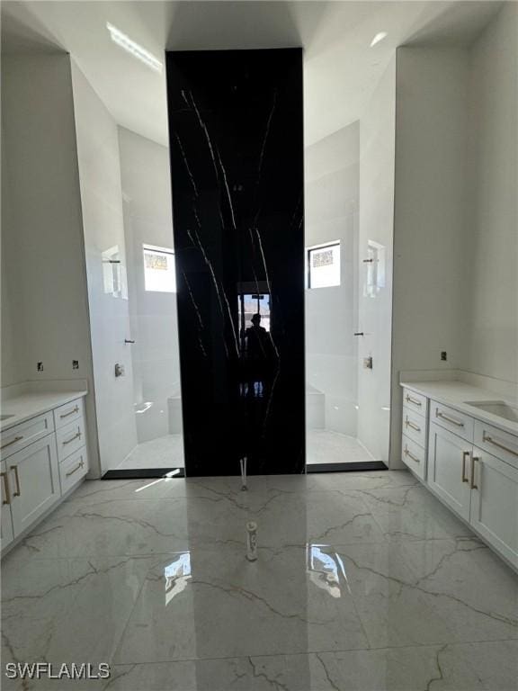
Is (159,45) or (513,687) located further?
(159,45)

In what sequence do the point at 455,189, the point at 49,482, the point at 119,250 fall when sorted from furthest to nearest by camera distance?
the point at 119,250
the point at 455,189
the point at 49,482

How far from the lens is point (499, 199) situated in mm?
2318

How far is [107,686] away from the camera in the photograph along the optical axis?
4.11 ft

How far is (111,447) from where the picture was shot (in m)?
3.07

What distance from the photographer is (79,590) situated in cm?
168

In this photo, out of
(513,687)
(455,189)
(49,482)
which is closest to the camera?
(513,687)

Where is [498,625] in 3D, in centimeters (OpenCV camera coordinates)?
(107, 125, 144)

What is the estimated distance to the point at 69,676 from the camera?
1291 millimetres

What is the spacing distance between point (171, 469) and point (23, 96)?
10.9 feet

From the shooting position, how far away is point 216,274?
276cm

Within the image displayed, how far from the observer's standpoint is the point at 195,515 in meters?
2.30

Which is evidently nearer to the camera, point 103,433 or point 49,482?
point 49,482

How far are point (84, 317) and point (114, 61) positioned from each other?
6.71 feet

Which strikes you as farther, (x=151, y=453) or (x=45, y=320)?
(x=151, y=453)

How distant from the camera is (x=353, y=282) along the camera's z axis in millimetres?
3732

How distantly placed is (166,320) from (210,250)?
1514mm

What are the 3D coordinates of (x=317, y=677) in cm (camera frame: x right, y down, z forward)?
(23, 129, 126)

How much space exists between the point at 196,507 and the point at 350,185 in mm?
3558

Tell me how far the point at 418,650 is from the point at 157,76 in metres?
4.05

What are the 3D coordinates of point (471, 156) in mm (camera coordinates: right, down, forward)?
(1704, -1516, 2596)

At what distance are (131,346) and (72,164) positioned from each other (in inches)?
72.0

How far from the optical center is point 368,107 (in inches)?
126
